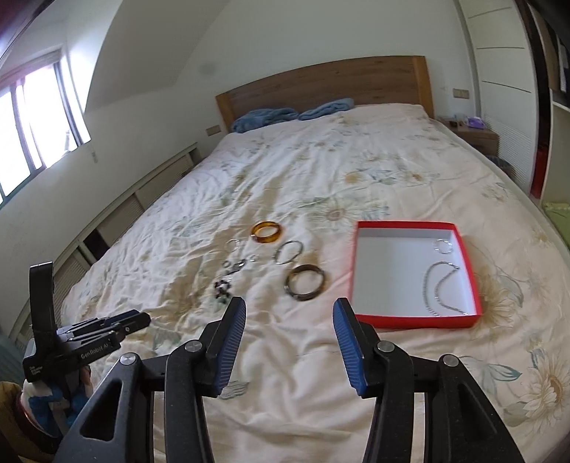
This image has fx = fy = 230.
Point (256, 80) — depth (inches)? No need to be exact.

66

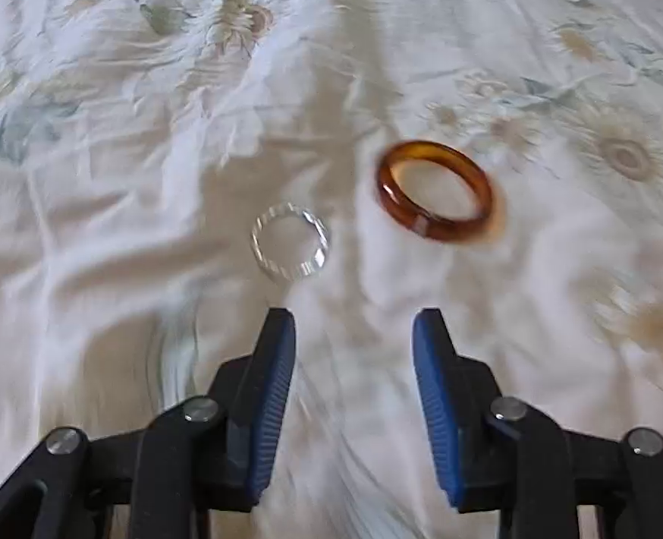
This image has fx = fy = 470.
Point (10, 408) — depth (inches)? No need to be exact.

6

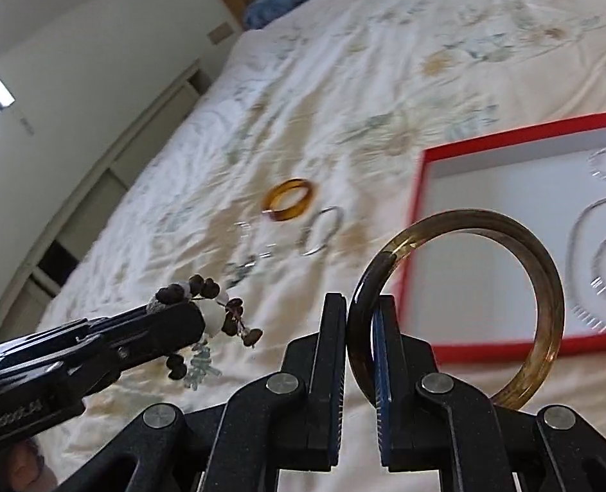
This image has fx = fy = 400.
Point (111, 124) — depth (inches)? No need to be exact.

70

